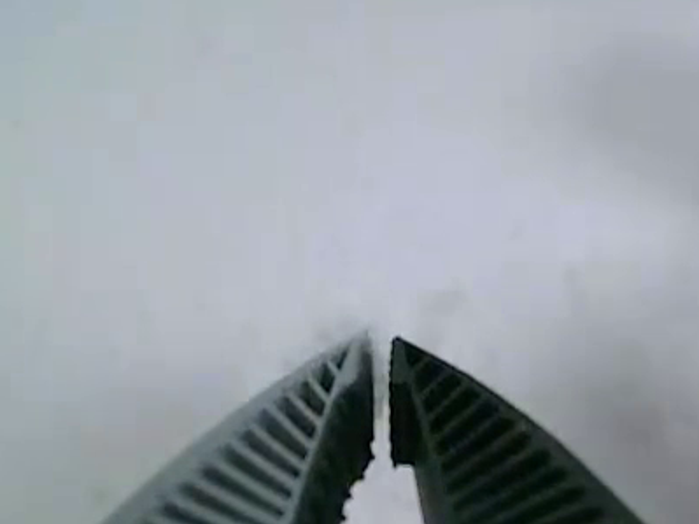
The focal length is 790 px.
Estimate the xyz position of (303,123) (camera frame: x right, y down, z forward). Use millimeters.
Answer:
(-18, -56, 318)

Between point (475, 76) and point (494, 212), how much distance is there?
0.07m

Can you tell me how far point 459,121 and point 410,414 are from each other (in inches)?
7.94

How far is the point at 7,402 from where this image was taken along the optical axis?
25.8 cm

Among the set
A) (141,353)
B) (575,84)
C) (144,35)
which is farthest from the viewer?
(144,35)

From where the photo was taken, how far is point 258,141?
0.32 meters

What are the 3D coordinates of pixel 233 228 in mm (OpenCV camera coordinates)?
(-41, -12, 289)

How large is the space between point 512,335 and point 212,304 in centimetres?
9.9

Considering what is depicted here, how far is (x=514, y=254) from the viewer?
0.26 m

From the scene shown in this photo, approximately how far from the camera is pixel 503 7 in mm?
346

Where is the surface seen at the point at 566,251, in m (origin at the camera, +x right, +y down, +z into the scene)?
(0.073, -0.003, 0.261)

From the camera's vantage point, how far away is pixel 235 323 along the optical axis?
0.26 m

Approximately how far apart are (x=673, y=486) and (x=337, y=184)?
15.3cm

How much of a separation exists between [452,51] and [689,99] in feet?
0.33

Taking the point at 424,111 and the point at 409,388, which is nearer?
the point at 409,388

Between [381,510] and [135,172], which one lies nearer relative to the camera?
[381,510]

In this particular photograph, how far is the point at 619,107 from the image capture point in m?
0.30

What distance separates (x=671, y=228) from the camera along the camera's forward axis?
26.1cm

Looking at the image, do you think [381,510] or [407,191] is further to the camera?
[407,191]

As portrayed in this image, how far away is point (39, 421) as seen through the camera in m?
0.25

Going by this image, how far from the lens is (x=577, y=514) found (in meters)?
0.09

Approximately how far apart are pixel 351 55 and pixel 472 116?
0.219ft

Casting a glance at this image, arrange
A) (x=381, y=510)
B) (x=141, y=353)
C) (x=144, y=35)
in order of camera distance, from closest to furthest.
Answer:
(x=381, y=510)
(x=141, y=353)
(x=144, y=35)
